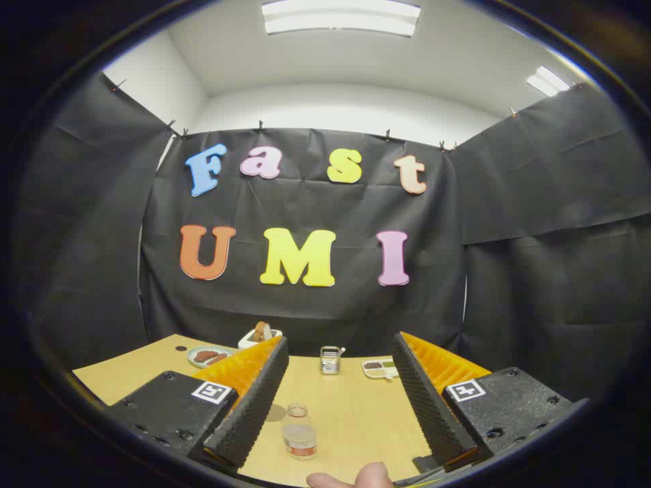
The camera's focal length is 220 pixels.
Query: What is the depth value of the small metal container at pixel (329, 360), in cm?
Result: It's 69.5cm away.
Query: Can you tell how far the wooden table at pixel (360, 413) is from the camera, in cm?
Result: Depth: 41.5cm.
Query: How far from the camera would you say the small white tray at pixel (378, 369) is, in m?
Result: 0.676m, roughly.
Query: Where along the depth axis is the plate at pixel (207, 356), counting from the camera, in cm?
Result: 67.1cm or so.
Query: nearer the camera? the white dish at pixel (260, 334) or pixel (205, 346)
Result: The closer one is the white dish at pixel (260, 334).
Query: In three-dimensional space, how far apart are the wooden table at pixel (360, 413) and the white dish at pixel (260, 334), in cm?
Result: They're about 44.1cm apart.
